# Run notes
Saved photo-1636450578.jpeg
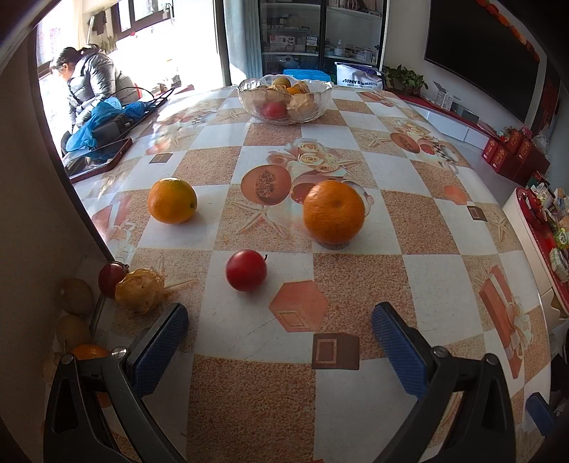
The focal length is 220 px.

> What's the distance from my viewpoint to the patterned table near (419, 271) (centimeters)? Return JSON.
{"value_cm": 12.5}
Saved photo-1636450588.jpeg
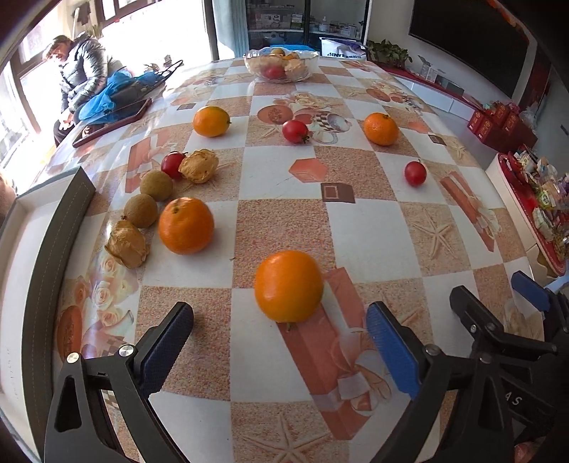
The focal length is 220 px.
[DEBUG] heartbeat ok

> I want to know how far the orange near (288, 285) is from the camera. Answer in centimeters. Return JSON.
{"value_cm": 9.6}
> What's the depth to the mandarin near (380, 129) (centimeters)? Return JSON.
{"value_cm": 17.7}
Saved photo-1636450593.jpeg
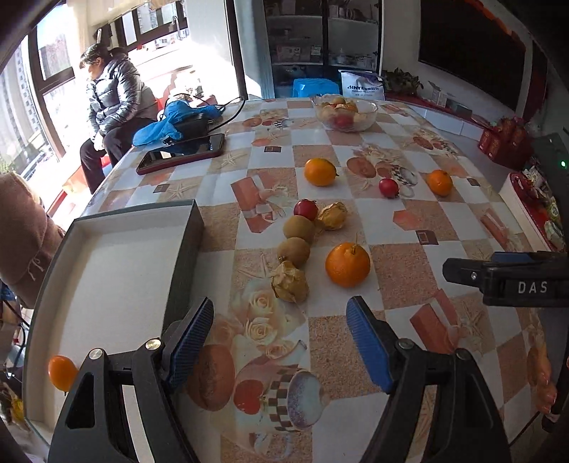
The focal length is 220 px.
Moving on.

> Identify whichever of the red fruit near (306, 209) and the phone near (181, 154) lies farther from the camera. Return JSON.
{"value": "phone"}
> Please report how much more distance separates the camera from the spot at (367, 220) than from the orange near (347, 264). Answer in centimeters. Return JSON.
{"value_cm": 6.0}
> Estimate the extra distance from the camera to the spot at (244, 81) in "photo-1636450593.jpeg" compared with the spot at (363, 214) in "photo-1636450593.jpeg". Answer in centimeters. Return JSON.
{"value_cm": 93.3}
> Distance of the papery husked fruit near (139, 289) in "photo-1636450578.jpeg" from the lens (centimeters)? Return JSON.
{"value_cm": 9.4}
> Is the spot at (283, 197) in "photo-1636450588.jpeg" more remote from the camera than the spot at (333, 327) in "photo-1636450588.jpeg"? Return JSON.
{"value": true}
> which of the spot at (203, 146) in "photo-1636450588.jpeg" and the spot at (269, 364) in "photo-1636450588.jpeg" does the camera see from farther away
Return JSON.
{"value": "spot at (203, 146) in \"photo-1636450588.jpeg\""}
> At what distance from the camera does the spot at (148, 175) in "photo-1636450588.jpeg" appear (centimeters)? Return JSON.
{"value_cm": 14.1}
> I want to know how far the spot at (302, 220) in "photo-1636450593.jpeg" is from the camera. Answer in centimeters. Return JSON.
{"value_cm": 19.0}
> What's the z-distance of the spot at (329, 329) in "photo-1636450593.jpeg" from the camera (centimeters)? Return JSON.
{"value_cm": 15.2}
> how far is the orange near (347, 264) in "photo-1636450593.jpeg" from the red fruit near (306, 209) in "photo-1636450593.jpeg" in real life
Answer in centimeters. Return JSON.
{"value_cm": 7.2}
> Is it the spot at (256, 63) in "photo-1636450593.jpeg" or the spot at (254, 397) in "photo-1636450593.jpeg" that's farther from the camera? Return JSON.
{"value": "spot at (256, 63) in \"photo-1636450593.jpeg\""}
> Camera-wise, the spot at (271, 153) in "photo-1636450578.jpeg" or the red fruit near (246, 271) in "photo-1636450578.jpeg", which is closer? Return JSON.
{"value": "red fruit near (246, 271) in \"photo-1636450578.jpeg\""}
